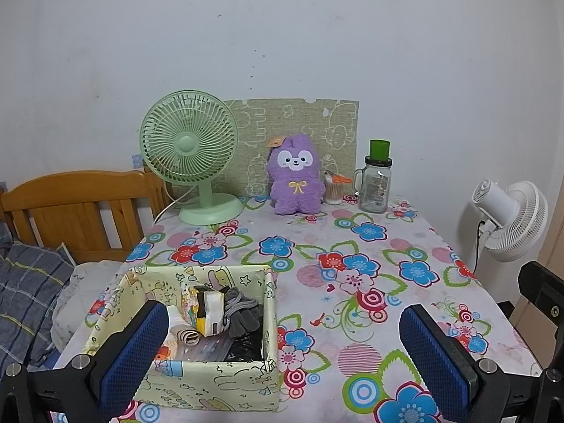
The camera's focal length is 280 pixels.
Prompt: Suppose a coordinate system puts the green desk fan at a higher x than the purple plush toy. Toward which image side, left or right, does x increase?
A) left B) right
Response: A) left

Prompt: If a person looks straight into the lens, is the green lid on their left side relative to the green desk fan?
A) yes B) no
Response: A) yes

